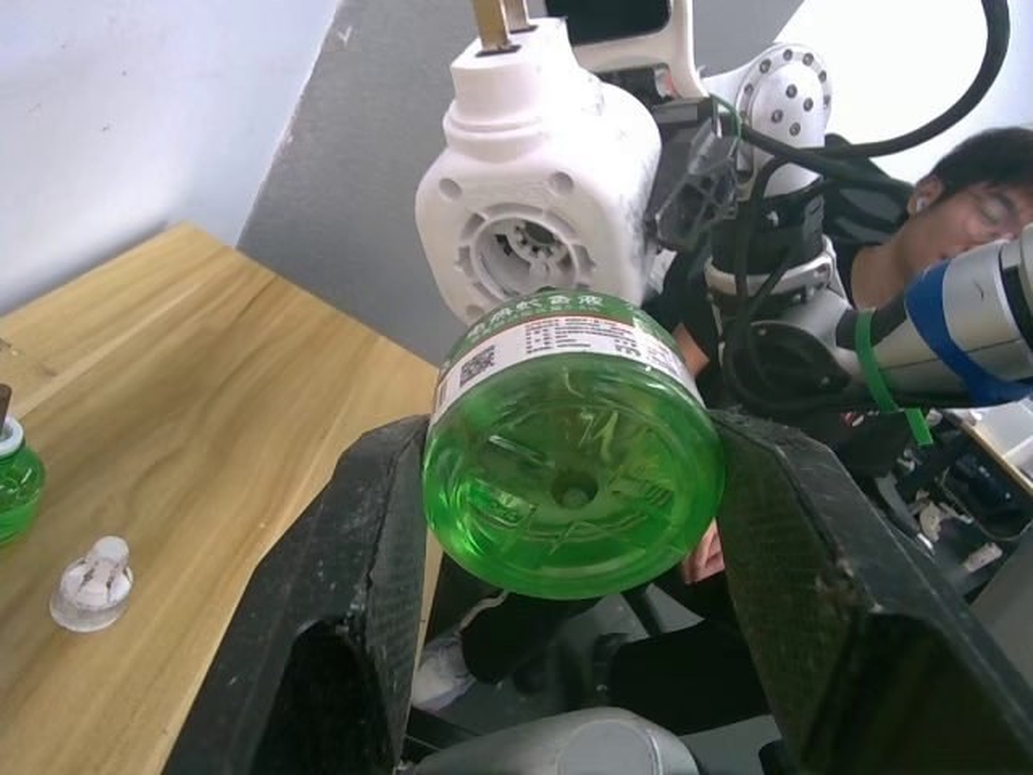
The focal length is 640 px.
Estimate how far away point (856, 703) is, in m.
0.060
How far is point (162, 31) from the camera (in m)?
0.365
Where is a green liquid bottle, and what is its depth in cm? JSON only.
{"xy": [26, 501], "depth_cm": 26.8}
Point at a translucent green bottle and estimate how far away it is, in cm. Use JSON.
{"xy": [575, 467], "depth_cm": 9.4}
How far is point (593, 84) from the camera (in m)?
0.137
